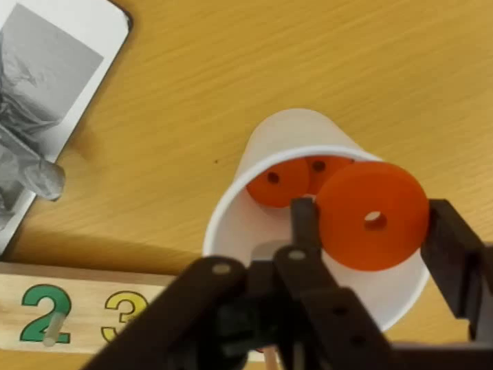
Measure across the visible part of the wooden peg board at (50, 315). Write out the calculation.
Physical span ~ 5.1 cm
Edge pixels: (48, 352), (54, 266)
Span in pixels = sqrt((54 - 48)**2 + (352 - 266)**2) = 86 px
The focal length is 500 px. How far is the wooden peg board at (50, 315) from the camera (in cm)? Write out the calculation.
Depth = focal length * physical span / span in pixels = 500 * 5.1 / 86 = 29.7 cm
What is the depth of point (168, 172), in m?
0.290
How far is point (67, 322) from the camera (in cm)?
29.0
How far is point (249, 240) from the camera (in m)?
0.230
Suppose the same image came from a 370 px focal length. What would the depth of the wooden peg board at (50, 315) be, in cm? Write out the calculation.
Depth = focal length * physical span / span in pixels = 370 * 5.1 / 86 = 21.9 cm
